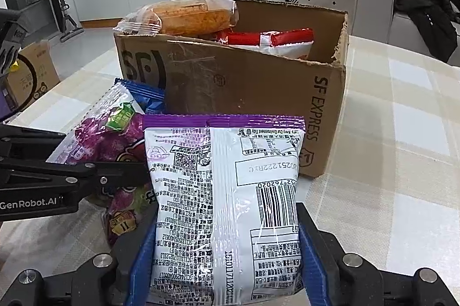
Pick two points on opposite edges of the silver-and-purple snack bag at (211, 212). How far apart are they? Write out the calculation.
Physical span ≈ 5.5 cm
Endpoints: (158, 212), (296, 212)
Span in pixels = 296 - 158 = 138 px
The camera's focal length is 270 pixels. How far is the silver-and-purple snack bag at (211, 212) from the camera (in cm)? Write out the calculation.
Distance from the camera = focal length · physical span / span in pixels = 270 · 5.5 / 138 = 10.8 cm
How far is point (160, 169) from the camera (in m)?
0.110
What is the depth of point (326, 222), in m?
0.203
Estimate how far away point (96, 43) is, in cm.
218.5
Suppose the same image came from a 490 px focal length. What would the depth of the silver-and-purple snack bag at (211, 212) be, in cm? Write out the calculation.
Distance from the camera = focal length · physical span / span in pixels = 490 · 5.5 / 138 = 19.5 cm
